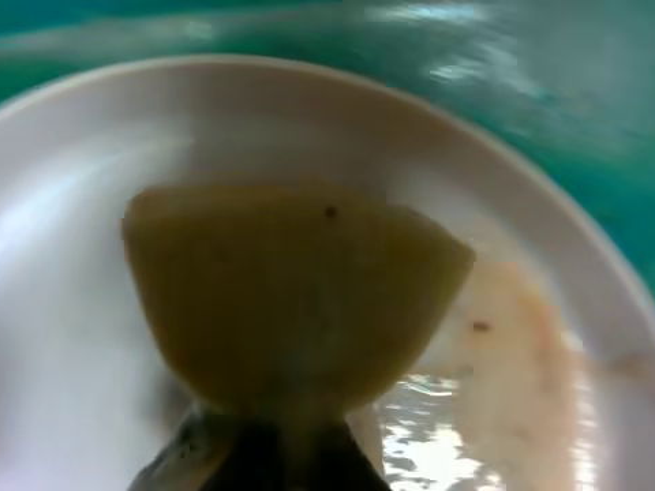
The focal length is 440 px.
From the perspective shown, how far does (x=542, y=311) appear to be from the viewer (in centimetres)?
10.3

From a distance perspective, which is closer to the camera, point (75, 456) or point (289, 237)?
point (289, 237)

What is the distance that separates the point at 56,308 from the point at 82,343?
11 mm

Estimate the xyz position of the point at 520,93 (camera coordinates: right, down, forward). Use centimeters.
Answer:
(3.9, -3.1, 9.1)

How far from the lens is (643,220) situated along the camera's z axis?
9.6 cm

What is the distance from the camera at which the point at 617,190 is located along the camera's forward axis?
95mm

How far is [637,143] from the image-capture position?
3.66 inches

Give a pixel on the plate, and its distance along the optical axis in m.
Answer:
(25, 285), 0.103 m

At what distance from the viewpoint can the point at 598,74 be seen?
90 millimetres

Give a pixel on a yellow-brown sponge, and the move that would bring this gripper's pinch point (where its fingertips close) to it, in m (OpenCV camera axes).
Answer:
[287,285], offset (-0.001, -0.026, -0.007)

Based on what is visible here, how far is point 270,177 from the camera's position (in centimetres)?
9.7

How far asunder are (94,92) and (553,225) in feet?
0.34

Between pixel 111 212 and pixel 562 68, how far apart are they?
101 mm

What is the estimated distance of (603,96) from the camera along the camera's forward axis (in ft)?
0.30

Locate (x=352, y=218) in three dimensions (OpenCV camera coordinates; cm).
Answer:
(0.5, -0.6, 9.4)

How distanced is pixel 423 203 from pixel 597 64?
0.138 feet

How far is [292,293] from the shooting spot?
88mm
